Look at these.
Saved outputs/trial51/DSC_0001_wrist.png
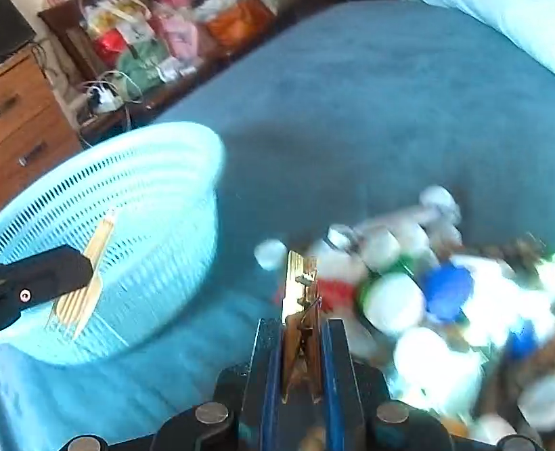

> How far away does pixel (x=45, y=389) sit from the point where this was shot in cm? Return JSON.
{"result_cm": 34.8}
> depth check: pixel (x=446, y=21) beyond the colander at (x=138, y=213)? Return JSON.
{"result": true}
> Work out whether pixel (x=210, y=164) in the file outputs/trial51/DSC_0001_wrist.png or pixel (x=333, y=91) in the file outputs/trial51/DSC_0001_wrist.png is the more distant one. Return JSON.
{"result": "pixel (x=333, y=91) in the file outputs/trial51/DSC_0001_wrist.png"}
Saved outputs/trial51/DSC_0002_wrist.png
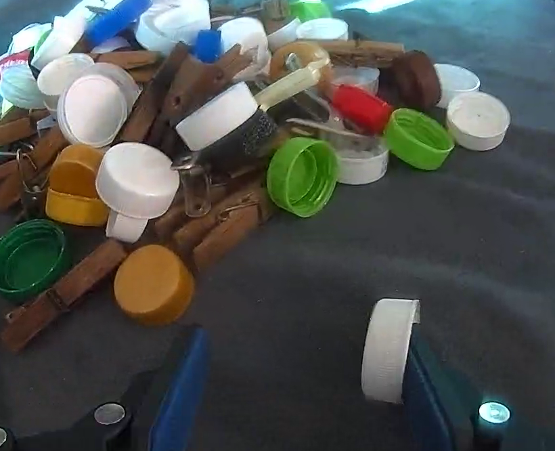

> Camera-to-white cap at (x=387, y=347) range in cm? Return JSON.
{"result_cm": 9.7}
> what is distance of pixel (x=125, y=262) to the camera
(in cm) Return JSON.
{"result_cm": 13.9}
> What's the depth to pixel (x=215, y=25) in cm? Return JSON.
{"result_cm": 20.3}
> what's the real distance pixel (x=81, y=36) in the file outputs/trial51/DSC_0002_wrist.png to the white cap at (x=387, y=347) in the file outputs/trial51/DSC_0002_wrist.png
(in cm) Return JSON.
{"result_cm": 20.1}
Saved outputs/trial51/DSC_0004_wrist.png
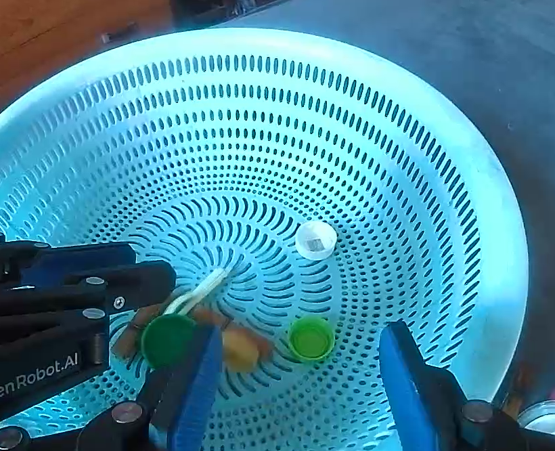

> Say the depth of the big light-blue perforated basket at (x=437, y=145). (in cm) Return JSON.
{"result_cm": 23.6}
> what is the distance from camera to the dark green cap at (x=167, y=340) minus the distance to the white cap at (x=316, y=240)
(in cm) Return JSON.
{"result_cm": -4.4}
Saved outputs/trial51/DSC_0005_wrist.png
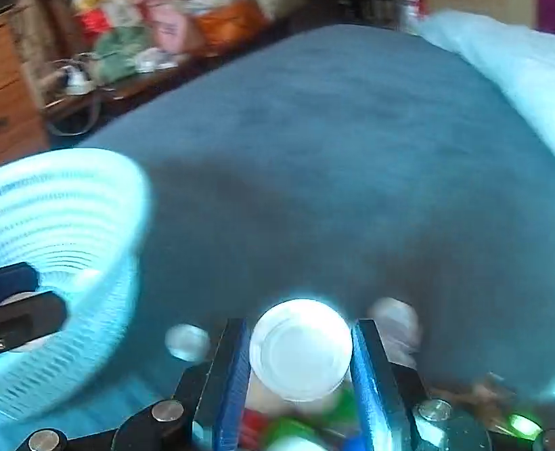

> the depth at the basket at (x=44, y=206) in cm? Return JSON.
{"result_cm": 43.9}
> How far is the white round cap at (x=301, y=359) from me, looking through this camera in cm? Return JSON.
{"result_cm": 10.9}
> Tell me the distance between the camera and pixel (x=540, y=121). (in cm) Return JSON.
{"result_cm": 51.5}
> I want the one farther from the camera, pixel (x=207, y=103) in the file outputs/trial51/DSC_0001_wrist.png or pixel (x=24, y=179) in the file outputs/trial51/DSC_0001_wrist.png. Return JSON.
{"result": "pixel (x=24, y=179) in the file outputs/trial51/DSC_0001_wrist.png"}
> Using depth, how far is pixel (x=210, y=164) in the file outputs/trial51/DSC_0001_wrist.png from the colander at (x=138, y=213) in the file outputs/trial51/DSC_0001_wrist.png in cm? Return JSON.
{"result_cm": 21.4}
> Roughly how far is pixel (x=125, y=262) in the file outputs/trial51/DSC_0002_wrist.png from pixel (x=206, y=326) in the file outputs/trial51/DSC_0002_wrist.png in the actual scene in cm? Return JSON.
{"result_cm": 3.7}
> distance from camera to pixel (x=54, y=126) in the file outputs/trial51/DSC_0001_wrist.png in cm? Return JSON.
{"result_cm": 120.6}
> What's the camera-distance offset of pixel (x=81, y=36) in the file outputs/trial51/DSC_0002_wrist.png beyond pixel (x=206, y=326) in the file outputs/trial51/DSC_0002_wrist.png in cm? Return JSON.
{"result_cm": 5.2}
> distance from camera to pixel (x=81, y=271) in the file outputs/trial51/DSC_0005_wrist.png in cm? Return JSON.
{"result_cm": 41.8}
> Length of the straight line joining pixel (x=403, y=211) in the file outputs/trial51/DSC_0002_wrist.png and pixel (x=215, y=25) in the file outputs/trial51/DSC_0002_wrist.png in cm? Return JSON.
{"result_cm": 14.1}
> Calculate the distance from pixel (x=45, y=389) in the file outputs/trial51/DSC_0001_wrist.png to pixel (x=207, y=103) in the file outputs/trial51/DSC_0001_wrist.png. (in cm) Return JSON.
{"result_cm": 66.3}
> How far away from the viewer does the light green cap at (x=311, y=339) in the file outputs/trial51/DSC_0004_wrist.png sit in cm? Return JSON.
{"result_cm": 25.4}
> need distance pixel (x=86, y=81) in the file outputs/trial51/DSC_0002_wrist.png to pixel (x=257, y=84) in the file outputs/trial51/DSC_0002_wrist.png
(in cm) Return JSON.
{"result_cm": 7.5}
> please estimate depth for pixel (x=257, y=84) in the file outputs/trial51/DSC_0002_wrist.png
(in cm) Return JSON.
{"result_cm": 16.8}
